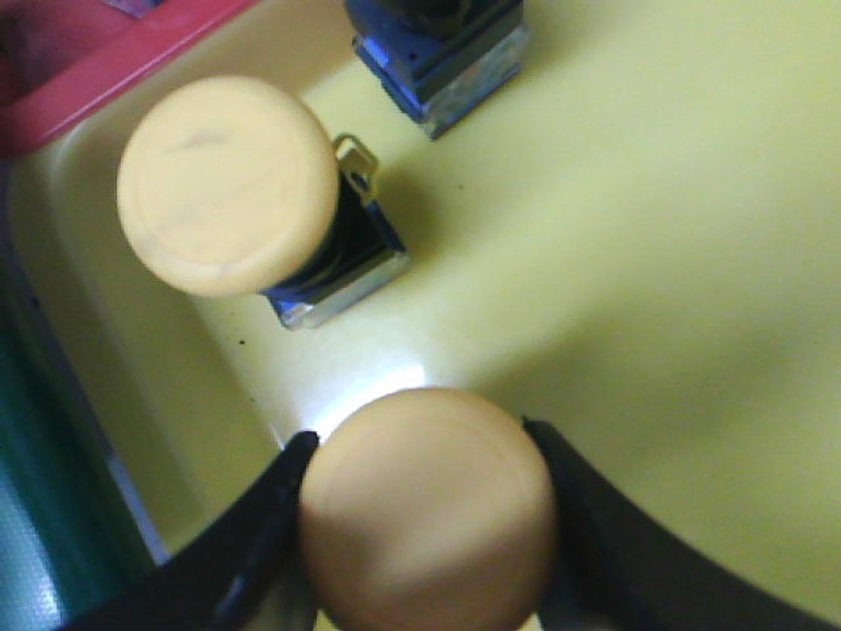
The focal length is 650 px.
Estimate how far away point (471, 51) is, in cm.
15.2
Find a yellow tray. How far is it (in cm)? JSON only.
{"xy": [620, 233], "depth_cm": 17.3}
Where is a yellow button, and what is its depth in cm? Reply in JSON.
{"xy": [229, 178], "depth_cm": 10.7}
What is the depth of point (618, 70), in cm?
17.9
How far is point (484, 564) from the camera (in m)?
0.09
